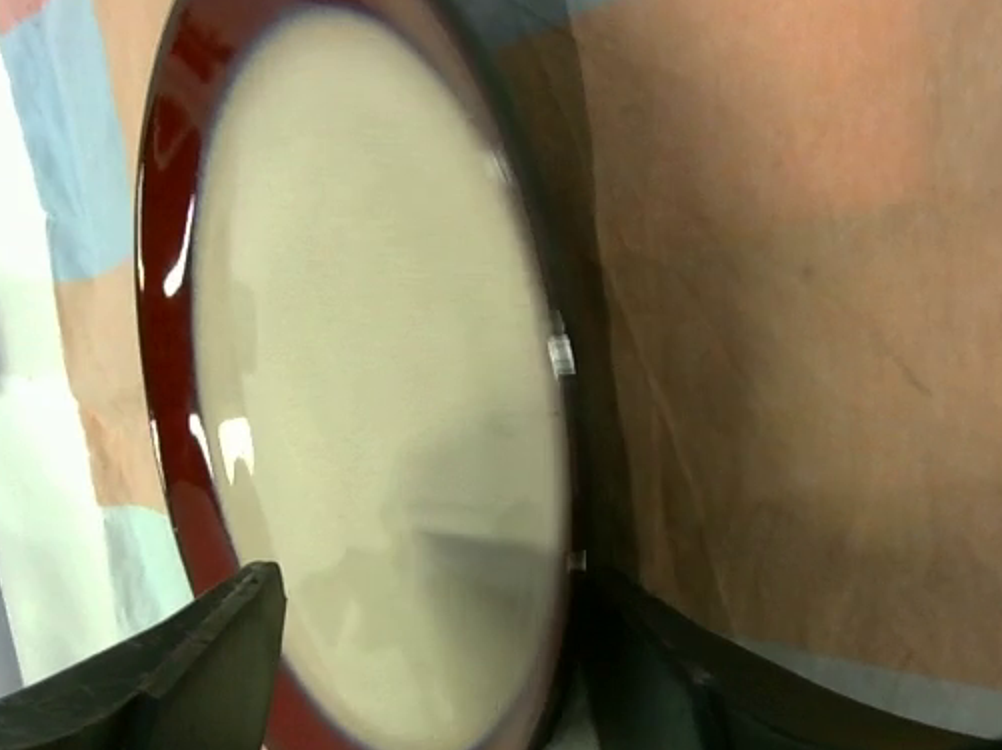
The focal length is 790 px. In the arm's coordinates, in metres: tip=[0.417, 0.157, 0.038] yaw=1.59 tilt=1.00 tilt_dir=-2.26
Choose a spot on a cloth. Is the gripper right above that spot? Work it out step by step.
Cloth: at (815, 191)
Going straight down, the gripper lands at: (481, 558)
Gap right in the image ≈ 0.053 m
Gap up in the image ≈ 0.068 m
Image right, in the arm's axes = (cos(yaw), sin(yaw)) = (cos(1.59), sin(1.59)) = (-0.019, 1.000)
Image up, in the arm's axes = (-sin(yaw), cos(yaw)) = (-1.000, -0.019)
Move = gap right · image right + gap up · image up = 0.053 · (-0.019, 1.000) + 0.068 · (-1.000, -0.019) = (-0.069, 0.052) m
Goal = tip + move = (0.417, 0.157) + (-0.069, 0.052) = (0.348, 0.209) m
Length of the move = √((-0.069)² + 0.052²) = 0.086 m
Lined up (within 0.02 m)? 0.086 ≥ 0.02, so no
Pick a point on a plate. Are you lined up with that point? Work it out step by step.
Plate: at (357, 351)
Going straight down, the gripper lands at: (481, 558)
Gap right in the image ≈ -0.042 m
Gap up in the image ≈ 0.038 m
Image right, in the arm's axes = (cos(yaw), sin(yaw)) = (cos(1.59), sin(1.59)) = (-0.019, 1.000)
Image up, in the arm's axes = (-sin(yaw), cos(yaw)) = (-1.000, -0.019)
Move = gap right · image right + gap up · image up = -0.042 · (-0.019, 1.000) + 0.038 · (-1.000, -0.019) = (-0.037, -0.043) m
Goal = tip + move = (0.417, 0.157) + (-0.037, -0.043) = (0.380, 0.114) m
Length of the move = √((-0.037)² + (-0.043)²) = 0.057 m
Lined up (within 0.02 m)? 0.057 ≥ 0.02, so no
